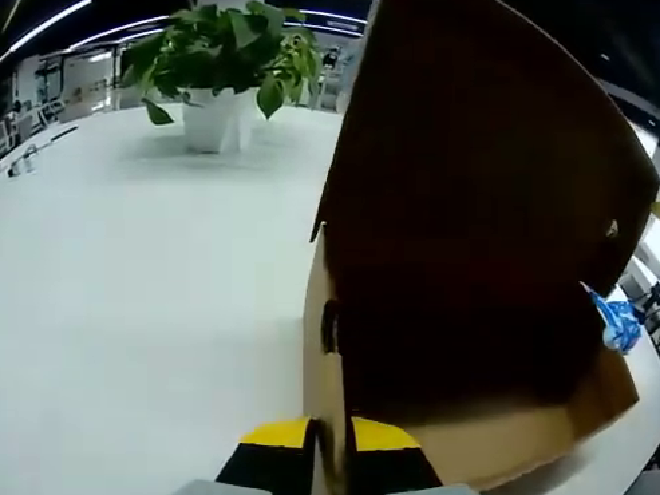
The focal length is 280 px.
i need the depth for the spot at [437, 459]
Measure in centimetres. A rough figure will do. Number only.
13
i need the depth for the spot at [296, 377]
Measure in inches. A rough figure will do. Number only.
7
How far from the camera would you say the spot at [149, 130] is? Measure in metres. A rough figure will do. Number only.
0.57
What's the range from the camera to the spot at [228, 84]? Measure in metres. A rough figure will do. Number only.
0.38
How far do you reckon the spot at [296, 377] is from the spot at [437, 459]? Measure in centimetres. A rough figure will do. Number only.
12
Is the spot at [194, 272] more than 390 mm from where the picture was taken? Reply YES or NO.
NO.
